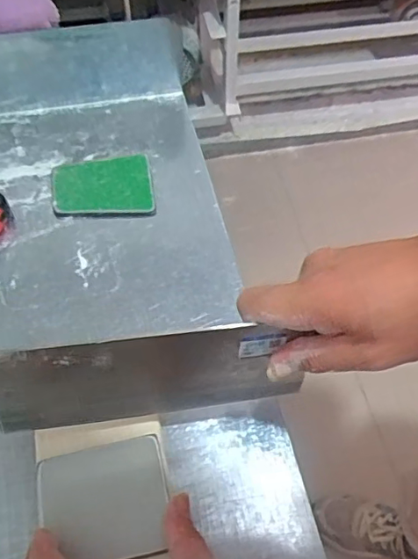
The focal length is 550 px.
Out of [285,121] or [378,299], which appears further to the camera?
[285,121]

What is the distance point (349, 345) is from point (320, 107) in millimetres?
1810

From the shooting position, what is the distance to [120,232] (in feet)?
1.727

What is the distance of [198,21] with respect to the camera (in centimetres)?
163.4

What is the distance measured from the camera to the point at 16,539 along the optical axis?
38.2 centimetres

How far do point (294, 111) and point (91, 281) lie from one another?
5.352ft

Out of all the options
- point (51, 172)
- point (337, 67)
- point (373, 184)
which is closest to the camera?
point (51, 172)

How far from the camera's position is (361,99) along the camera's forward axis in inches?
78.94

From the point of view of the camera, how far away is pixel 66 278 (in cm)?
49.5

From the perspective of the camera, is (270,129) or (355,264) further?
(270,129)

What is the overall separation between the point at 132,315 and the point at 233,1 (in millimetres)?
1191

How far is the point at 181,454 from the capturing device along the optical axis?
41.5 centimetres

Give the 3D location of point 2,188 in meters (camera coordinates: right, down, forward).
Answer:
(-0.205, -0.090, 0.555)

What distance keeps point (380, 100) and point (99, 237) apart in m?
1.773

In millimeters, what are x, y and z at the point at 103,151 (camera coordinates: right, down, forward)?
(-111, -134, 585)

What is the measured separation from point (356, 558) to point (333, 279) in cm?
105.2

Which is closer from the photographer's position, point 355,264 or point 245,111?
point 355,264

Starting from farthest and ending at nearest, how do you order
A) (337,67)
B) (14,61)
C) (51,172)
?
(337,67) > (14,61) > (51,172)

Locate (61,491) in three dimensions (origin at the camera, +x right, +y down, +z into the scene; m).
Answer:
(-0.099, 0.144, 0.375)

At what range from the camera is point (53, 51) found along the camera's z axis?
0.637 m

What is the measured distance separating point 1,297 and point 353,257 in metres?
0.315

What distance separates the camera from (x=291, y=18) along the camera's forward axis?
190.4cm

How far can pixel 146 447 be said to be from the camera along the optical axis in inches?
15.34
